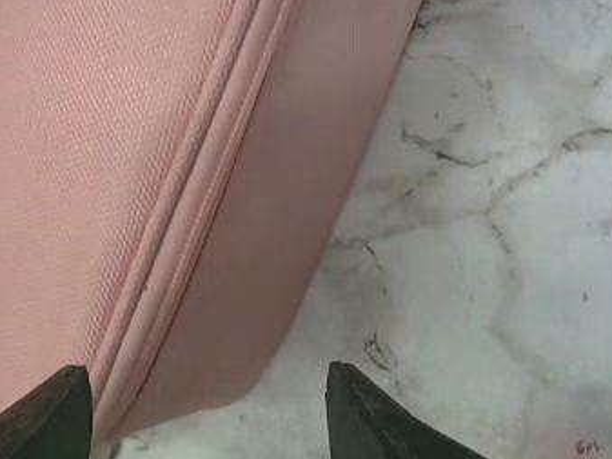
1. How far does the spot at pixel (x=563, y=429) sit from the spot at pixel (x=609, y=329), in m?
About 0.033 m.
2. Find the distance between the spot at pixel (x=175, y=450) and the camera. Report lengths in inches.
About 11.1 in.
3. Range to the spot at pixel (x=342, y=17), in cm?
About 19.2 cm.
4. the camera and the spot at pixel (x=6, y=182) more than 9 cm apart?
Yes.
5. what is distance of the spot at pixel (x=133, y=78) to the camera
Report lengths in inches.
About 6.6 in.
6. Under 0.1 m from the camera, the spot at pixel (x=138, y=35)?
No.
